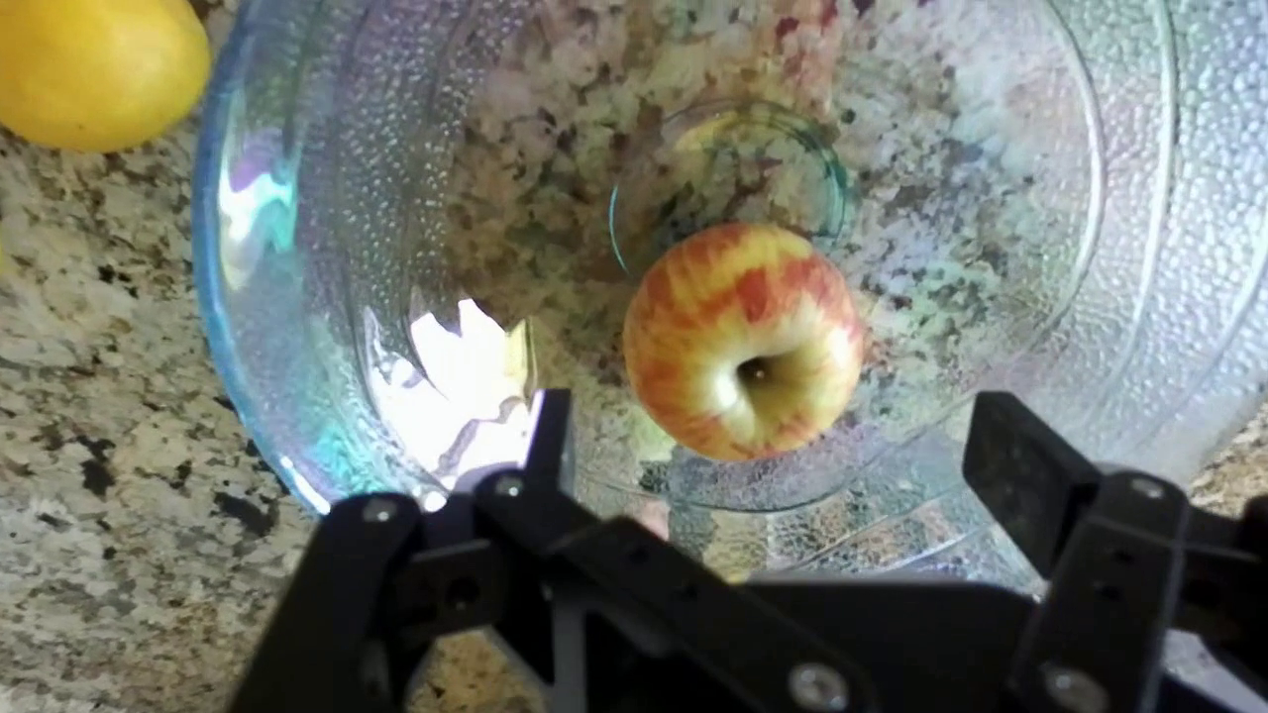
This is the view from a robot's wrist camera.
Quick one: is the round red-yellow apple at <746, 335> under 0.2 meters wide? yes
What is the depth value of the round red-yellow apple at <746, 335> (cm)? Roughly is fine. I'd say 23 centimeters.
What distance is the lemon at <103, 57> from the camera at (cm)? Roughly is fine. 19 centimeters, roughly.
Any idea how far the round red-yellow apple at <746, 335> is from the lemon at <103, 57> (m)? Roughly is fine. Around 0.19 meters.
